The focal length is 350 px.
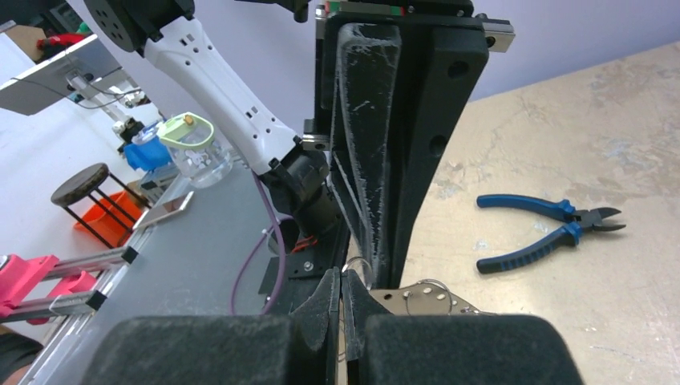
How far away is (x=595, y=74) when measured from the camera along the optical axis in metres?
0.55

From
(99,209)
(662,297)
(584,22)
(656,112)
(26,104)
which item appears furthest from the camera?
(99,209)

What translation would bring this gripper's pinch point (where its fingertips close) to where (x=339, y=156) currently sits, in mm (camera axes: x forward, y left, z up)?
(37, 2, 48)

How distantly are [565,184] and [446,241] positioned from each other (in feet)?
0.53

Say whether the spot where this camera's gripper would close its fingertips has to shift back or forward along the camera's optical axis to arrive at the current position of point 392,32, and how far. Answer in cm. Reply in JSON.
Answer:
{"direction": "back", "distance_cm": 2.6}

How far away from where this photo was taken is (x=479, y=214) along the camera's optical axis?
44.8 centimetres

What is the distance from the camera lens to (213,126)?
82.3 cm

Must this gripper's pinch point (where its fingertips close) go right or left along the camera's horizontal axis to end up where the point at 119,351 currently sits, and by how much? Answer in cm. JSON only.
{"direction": "left", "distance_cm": 1.9}

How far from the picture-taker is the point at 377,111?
137mm

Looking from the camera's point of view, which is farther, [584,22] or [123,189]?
[123,189]

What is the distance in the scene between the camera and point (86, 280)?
0.73 meters

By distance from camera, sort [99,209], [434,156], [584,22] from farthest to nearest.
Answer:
1. [99,209]
2. [584,22]
3. [434,156]

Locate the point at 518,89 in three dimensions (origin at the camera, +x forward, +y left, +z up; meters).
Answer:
(0.610, -0.303, 0.190)

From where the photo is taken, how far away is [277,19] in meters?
0.62

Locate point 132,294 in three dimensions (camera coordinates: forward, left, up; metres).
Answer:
(0.641, 0.397, -0.181)

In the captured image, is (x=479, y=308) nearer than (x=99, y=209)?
Yes

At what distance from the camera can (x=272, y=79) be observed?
0.71 m

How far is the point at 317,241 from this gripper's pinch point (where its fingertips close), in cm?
38.0

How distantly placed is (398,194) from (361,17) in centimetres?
7.3

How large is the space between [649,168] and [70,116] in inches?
124.69

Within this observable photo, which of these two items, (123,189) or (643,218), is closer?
(643,218)

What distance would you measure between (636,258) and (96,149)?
3.13m

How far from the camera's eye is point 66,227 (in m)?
2.33

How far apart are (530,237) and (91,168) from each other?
8.019ft

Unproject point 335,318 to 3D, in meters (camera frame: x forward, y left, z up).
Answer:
(0.082, 0.003, -0.029)

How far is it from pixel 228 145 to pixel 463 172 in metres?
0.59

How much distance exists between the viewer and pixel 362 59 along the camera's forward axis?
0.12 m
